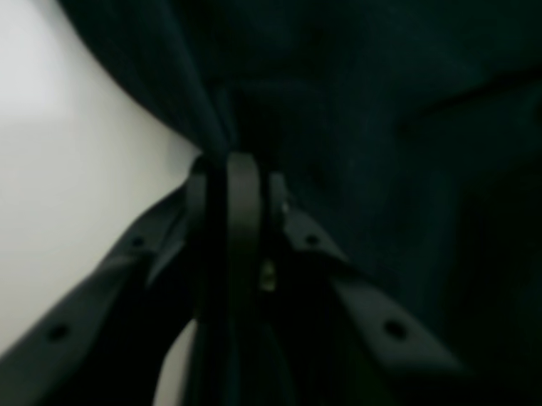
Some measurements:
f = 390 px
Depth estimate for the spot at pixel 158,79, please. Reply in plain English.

I'd estimate 115 mm.

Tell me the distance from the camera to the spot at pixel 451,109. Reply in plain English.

Close to 147 mm.

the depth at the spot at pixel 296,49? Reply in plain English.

Close to 132 mm.

